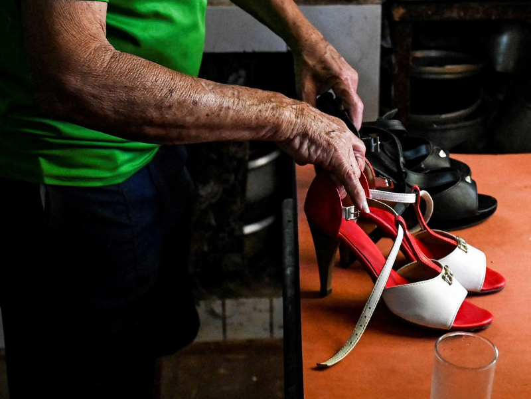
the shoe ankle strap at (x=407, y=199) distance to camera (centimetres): 113.9
